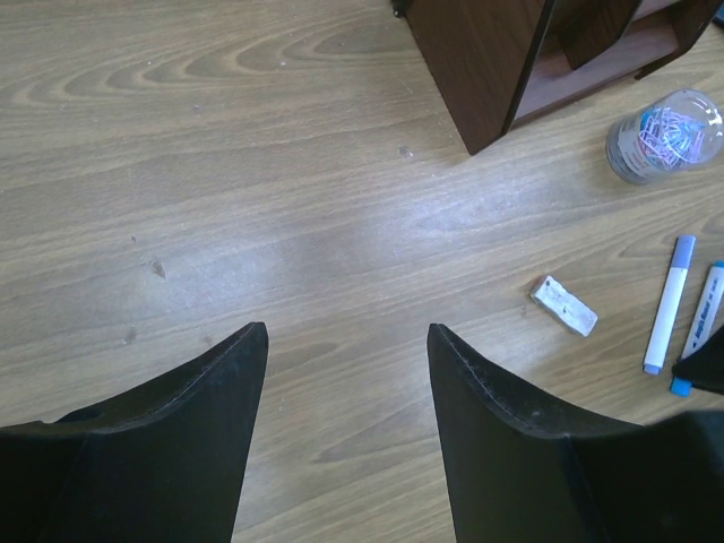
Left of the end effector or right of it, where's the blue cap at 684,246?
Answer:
right
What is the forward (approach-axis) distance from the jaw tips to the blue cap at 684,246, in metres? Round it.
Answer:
0.18
